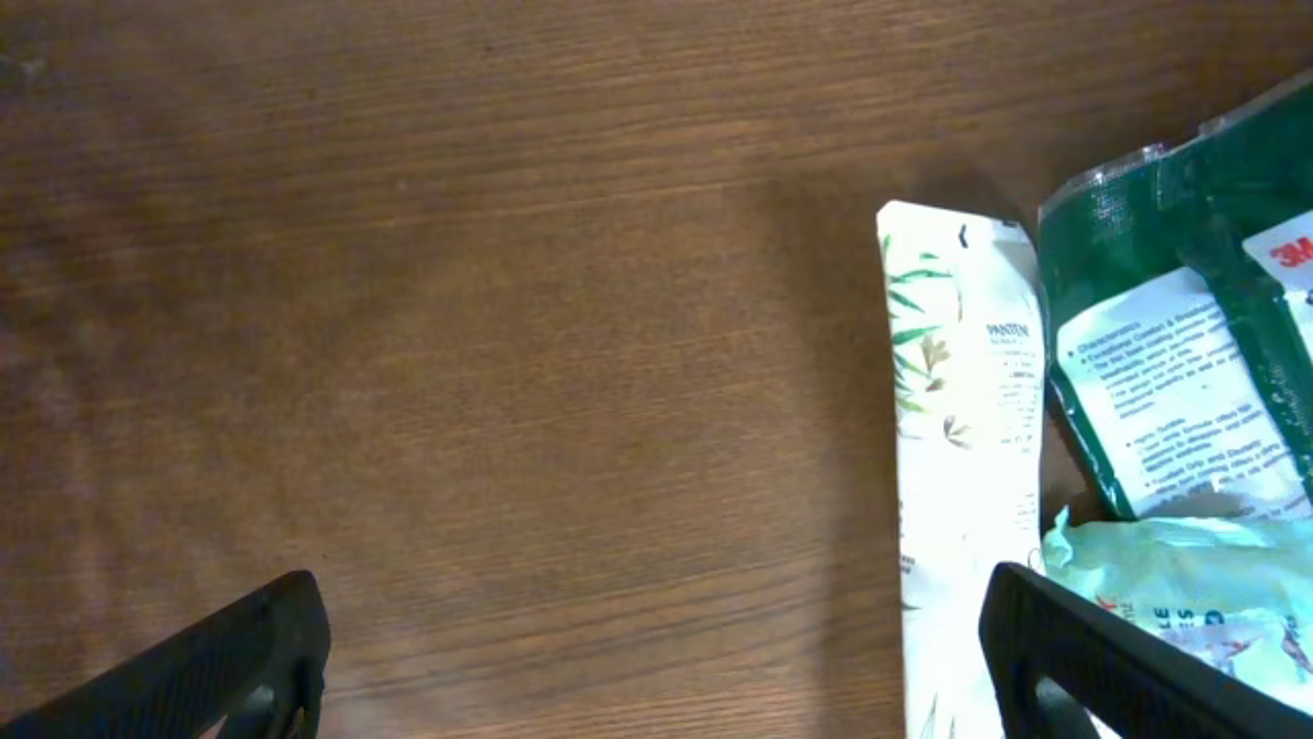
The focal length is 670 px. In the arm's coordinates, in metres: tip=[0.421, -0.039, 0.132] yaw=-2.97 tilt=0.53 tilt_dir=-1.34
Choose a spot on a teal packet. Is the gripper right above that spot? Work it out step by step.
Teal packet: at (1205, 577)
Spot straight below the gripper: (669, 496)
Error right in the image ≈ 0.163 m
Error up in the image ≈ -0.020 m
Image right, in the arm's axes = (cos(yaw), sin(yaw)) = (cos(-2.97), sin(-2.97)) = (-0.985, -0.171)
Image up, in the arm's axes = (-sin(yaw), cos(yaw)) = (0.171, -0.985)
Move = error right * image right + error up * image up = 0.163 * (-0.985, -0.171) + (-0.020) * (0.171, -0.985) = (-0.164, -0.008) m
Goal = tip + move = (0.421, -0.039) + (-0.164, -0.008) = (0.257, -0.047) m
Distance to move = sqrt((-0.164)^2 + (-0.008)^2) = 0.164 m
Lined up (within 0.02 m)? 0.164 >= 0.02, so no
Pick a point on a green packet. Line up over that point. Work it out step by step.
Green packet: at (1178, 226)
Spot straight below the gripper: (669, 496)
Error right in the image ≈ 0.170 m
Error up in the image ≈ 0.092 m
Image right, in the arm's axes = (cos(yaw), sin(yaw)) = (cos(-2.97), sin(-2.97)) = (-0.985, -0.171)
Image up, in the arm's axes = (-sin(yaw), cos(yaw)) = (0.171, -0.985)
Move = error right * image right + error up * image up = 0.170 * (-0.985, -0.171) + 0.092 * (0.171, -0.985) = (-0.152, -0.120) m
Goal = tip + move = (0.421, -0.039) + (-0.152, -0.120) = (0.269, -0.159) m
Distance to move = sqrt((-0.152)^2 + (-0.120)^2) = 0.194 m
Already lined up (within 0.02 m)? 0.194 >= 0.02, so no
